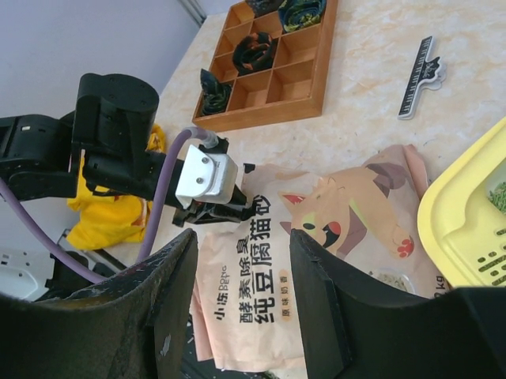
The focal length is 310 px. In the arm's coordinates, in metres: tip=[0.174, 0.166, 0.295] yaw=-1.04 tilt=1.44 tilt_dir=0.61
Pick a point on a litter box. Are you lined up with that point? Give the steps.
Litter box: at (461, 225)
Where the gripper would land, going straight down: (369, 318)
Gap right in the image: about 0.108 m
Gap up in the image: about 0.052 m
Image right, in the arm's axes = (cos(yaw), sin(yaw)) = (cos(-1.04), sin(-1.04)) = (0.506, -0.862)
Image up, in the arm's axes = (-sin(yaw), cos(yaw)) = (0.862, 0.506)
Move = gap right * image right + gap up * image up = 0.108 * (0.506, -0.862) + 0.052 * (0.862, 0.506) = (0.099, -0.067) m
Target = tip + move = (0.174, 0.166) + (0.099, -0.067) = (0.273, 0.099) m
Length of the move = sqrt(0.099^2 + (-0.067)^2) = 0.120 m
Lined up (within 0.02 m)? 0.120 >= 0.02, so no
